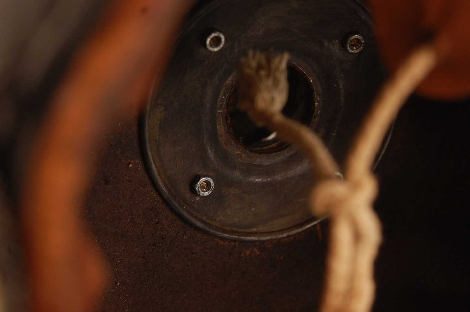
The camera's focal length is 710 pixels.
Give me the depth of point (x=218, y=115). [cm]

19.3cm.

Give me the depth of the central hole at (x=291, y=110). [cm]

21.2cm.

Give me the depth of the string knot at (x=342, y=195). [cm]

13.0cm.

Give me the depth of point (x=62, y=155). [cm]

15.6cm.

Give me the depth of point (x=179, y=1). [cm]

15.6cm.

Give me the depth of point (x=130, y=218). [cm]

18.5cm.

